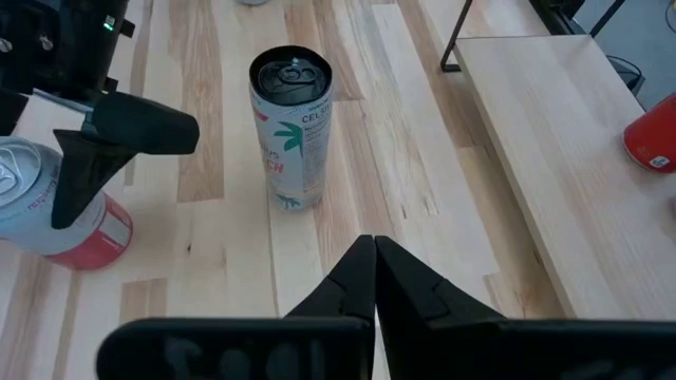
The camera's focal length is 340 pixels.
Quick one: is the black-topped can at (289, 72) under 4.9 in wide? Return JSON.
Answer:
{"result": true}
As seen in the photo, which lies farther from the camera: the red cola can at (651, 131) or the black-topped can at (289, 72)? Return JSON.
Answer:
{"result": "red cola can"}
